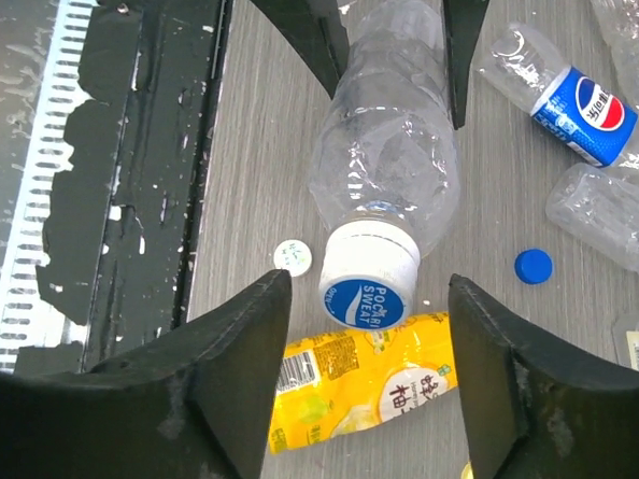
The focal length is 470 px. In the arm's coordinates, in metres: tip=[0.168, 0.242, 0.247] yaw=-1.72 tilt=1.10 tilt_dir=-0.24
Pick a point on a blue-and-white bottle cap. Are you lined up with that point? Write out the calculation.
Blue-and-white bottle cap: at (371, 262)
Where the gripper would land if lowered straight down: (366, 284)
Offset right in the image: about -0.001 m
Offset up in the image: about 0.005 m
Image right, in the arm's axes = (cos(yaw), sin(yaw)) = (cos(-1.72), sin(-1.72)) = (-0.149, -0.989)
Image up, in the arm's axes = (-sin(yaw), cos(yaw)) = (0.989, -0.149)
Move = offset right * image right + offset up * image up = -0.001 * (-0.149, -0.989) + 0.005 * (0.989, -0.149) = (0.005, 0.000) m
New position = tip + move = (0.168, 0.242) + (0.005, 0.000) = (0.173, 0.242) m
Length of the move = sqrt(0.005^2 + 0.000^2) = 0.005 m
Lined up (within 0.02 m)? 0.005 < 0.02, so yes
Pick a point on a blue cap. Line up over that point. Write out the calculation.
Blue cap: at (533, 262)
Where the gripper would land if lowered straight down: (366, 284)
Offset right in the image: about 0.177 m
Offset up in the image: about 0.045 m
Image right, in the arm's axes = (cos(yaw), sin(yaw)) = (cos(-1.72), sin(-1.72)) = (-0.149, -0.989)
Image up, in the arm's axes = (-sin(yaw), cos(yaw)) = (0.989, -0.149)
Move = offset right * image right + offset up * image up = 0.177 * (-0.149, -0.989) + 0.045 * (0.989, -0.149) = (0.018, -0.182) m
New position = tip + move = (0.168, 0.242) + (0.018, -0.182) = (0.186, 0.060) m
Length of the move = sqrt(0.018^2 + (-0.182)^2) = 0.183 m
Lined up before the move (within 0.02 m)? 0.183 >= 0.02, so no
